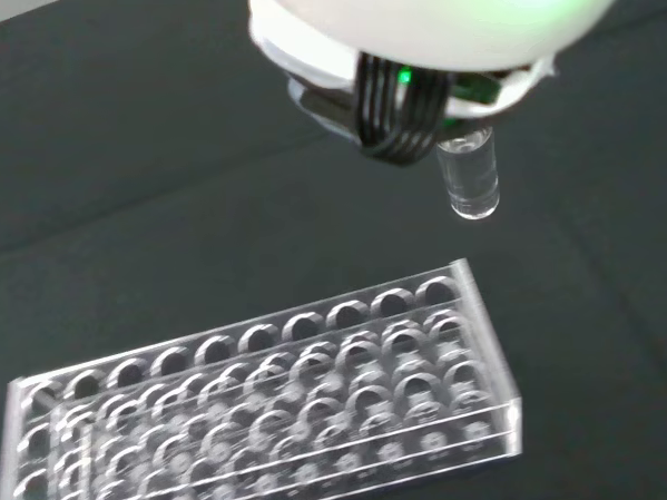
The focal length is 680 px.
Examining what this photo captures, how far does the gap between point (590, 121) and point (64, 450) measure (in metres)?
0.401

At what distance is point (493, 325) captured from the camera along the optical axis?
0.404 meters

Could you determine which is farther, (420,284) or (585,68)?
(585,68)

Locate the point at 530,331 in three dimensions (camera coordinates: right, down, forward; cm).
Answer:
(11.5, 4.7, 39.8)

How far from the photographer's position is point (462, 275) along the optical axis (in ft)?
1.138

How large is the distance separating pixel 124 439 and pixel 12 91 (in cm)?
39.3

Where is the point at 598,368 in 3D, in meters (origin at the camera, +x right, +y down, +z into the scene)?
(0.146, 0.065, 0.377)

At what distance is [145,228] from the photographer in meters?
0.508

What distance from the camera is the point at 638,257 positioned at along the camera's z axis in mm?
412

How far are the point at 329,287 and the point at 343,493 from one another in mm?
132

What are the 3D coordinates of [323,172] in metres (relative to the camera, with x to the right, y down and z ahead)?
(-0.007, -0.058, 0.505)

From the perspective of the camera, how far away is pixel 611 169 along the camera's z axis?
0.453 m

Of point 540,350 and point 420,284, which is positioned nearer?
point 420,284

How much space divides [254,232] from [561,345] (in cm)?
22.0

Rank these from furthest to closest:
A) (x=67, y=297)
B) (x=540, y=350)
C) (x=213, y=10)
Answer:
1. (x=213, y=10)
2. (x=67, y=297)
3. (x=540, y=350)

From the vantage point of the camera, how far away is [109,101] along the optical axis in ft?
1.983

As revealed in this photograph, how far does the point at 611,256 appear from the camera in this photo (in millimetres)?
416

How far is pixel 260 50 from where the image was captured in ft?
1.983

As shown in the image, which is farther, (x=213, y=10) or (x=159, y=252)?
(x=213, y=10)

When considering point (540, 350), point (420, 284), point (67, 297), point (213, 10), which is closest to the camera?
point (420, 284)

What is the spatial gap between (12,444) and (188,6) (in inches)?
18.35

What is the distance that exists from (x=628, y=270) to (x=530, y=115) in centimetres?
14.4

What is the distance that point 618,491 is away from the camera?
339 millimetres
